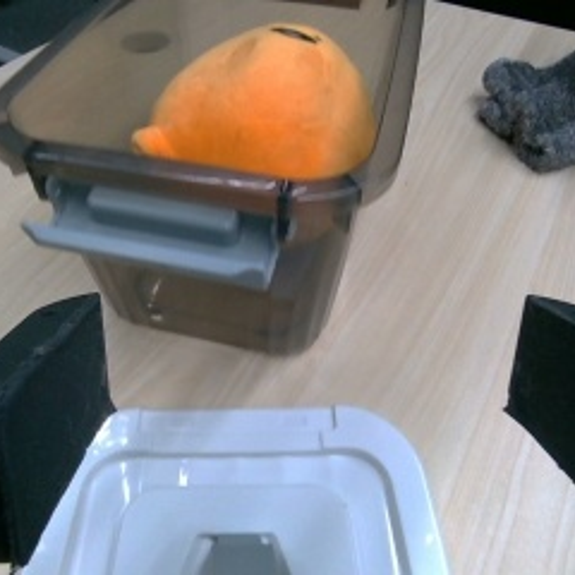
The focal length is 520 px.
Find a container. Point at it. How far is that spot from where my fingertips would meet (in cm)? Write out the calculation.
Where the fingertips would meet: at (307, 322), depth ~ 11.4 cm
Container: at (212, 245), depth ~ 18.7 cm
Forward = object depth - fingertip depth = 18.7 - 11.4 = 7.3 cm
Right of the fingertips ~ -2.8 cm
Down from the fingertips ~ -2.3 cm
Straight-line distance = sqrt(forward**2 + right**2 + down**2) = sqrt(7.3**2 + (-2.8)**2 + (-2.3)**2) = 8.1 cm
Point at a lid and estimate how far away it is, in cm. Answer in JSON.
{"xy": [262, 489], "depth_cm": 22.8}
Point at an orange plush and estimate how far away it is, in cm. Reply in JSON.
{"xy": [264, 106], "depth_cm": 25.6}
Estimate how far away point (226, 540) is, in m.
0.216
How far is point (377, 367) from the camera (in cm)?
27.8
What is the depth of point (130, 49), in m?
0.293
